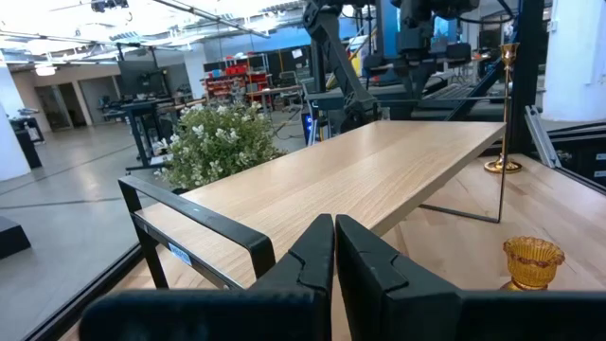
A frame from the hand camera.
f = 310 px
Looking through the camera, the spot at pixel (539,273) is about 9.1 inches away.
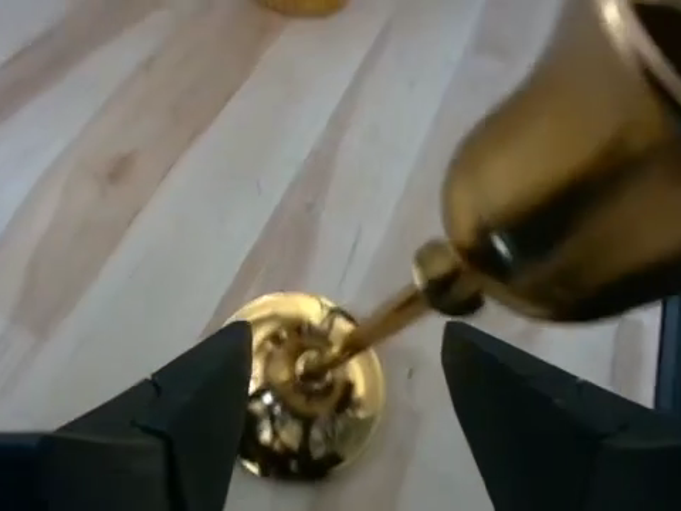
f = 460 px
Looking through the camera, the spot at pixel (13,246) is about 6.2 inches away.
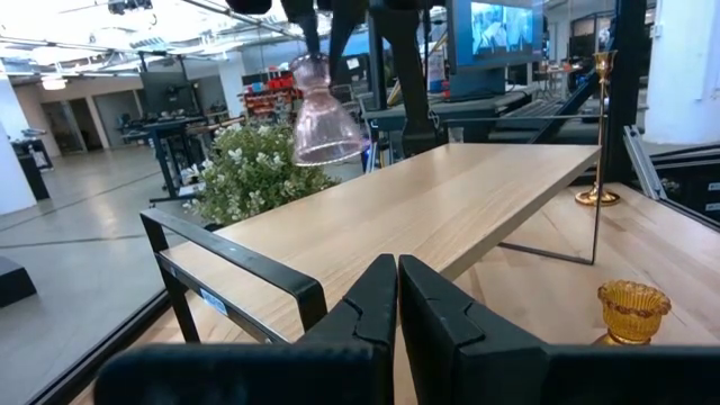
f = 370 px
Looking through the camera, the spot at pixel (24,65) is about 136.4 inches away.
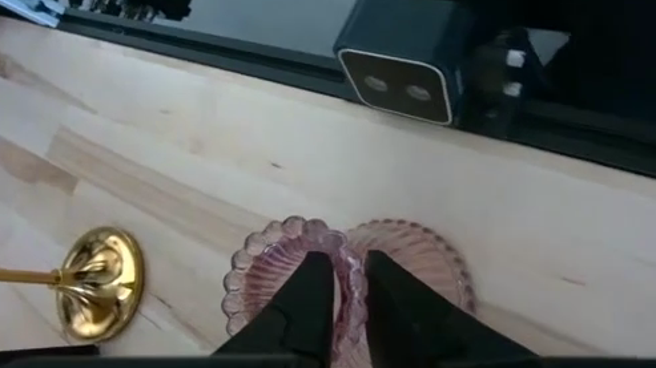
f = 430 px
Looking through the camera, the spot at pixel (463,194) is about 7.6 inches away.
